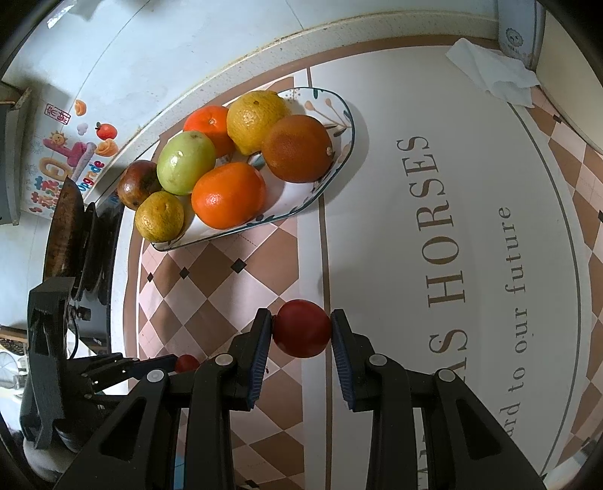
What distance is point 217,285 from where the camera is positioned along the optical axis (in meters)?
0.217

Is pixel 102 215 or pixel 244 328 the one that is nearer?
pixel 244 328

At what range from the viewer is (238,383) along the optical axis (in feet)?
0.225

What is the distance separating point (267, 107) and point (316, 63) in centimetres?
16.9

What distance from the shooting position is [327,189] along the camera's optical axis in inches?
7.48

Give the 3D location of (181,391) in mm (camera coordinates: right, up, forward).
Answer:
(-40, -46, 62)

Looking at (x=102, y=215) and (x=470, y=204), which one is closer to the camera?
(x=470, y=204)

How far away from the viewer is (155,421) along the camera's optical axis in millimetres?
43

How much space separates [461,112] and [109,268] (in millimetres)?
586

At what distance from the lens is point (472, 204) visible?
5.40 inches

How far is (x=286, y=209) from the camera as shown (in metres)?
0.176

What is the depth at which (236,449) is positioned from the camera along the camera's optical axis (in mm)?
169

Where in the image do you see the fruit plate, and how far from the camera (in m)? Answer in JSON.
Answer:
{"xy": [348, 112], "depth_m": 0.163}

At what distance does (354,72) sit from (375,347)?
0.961 feet

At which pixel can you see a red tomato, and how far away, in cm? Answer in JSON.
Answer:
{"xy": [301, 329], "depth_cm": 10.6}

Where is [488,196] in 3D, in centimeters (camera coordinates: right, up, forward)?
(14.6, 4.6, 13.2)

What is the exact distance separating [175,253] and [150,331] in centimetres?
11.4

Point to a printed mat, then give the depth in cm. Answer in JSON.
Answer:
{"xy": [433, 210], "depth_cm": 15.0}

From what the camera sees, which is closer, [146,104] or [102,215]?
[146,104]

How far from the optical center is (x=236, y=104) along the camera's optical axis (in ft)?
0.556
